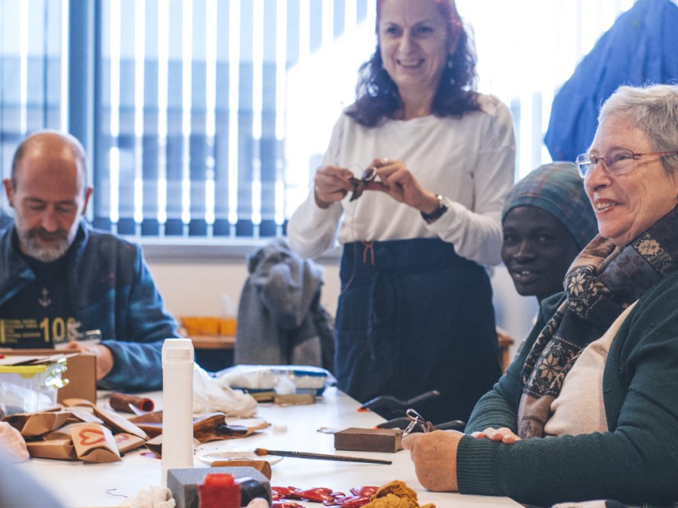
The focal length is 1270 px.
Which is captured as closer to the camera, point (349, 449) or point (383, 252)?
point (349, 449)

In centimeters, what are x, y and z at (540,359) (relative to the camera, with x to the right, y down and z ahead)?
(36, 19, 226)

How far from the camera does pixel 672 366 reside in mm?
1837

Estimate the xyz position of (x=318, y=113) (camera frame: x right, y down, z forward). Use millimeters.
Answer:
(-85, -619, 5685)

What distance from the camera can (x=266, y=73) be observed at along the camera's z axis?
18.6 ft

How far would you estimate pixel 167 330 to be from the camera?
346 cm

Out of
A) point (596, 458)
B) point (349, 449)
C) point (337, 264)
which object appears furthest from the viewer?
point (337, 264)

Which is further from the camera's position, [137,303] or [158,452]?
[137,303]

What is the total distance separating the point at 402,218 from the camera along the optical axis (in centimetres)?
327

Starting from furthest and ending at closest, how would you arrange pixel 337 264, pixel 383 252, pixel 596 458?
1. pixel 337 264
2. pixel 383 252
3. pixel 596 458

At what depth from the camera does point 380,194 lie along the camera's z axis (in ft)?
10.8

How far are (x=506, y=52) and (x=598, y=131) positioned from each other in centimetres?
366

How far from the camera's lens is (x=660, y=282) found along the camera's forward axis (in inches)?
77.4

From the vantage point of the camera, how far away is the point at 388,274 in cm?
327

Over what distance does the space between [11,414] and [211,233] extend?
128 inches

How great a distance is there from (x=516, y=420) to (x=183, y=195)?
347cm

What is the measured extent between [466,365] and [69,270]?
3.47 feet

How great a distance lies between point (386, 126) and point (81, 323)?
0.94 m

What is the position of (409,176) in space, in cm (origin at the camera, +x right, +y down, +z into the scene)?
(17, -18, 299)

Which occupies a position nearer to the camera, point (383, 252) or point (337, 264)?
point (383, 252)

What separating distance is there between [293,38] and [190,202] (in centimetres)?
85

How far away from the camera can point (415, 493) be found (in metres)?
1.68

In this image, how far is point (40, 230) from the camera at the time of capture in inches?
132
